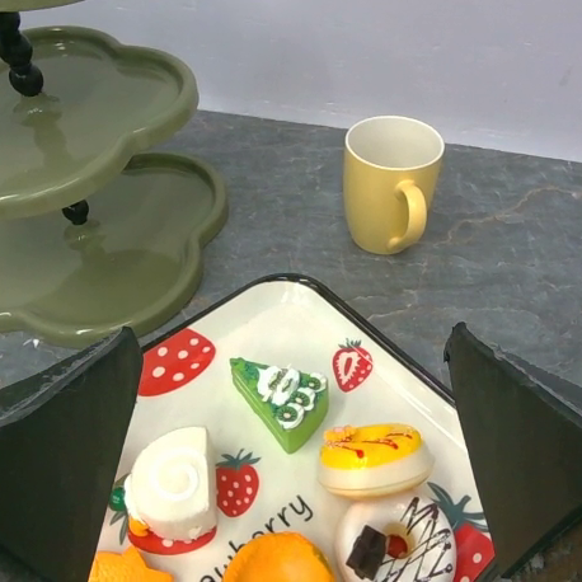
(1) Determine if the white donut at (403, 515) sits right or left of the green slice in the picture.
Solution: Right
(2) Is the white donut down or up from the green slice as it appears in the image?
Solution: Down
